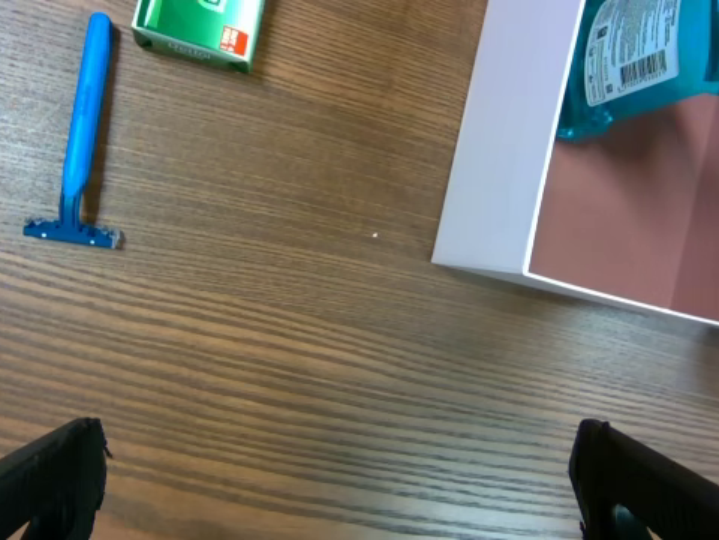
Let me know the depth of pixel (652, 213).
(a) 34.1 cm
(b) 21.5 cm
a
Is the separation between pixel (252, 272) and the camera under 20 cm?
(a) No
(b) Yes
a
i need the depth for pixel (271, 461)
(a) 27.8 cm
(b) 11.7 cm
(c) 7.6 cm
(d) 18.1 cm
a
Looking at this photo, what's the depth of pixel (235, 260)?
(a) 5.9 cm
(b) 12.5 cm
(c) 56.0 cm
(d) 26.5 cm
d
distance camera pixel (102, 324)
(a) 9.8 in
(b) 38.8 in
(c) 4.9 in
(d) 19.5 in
a
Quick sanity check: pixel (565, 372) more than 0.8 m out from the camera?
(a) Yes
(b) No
b
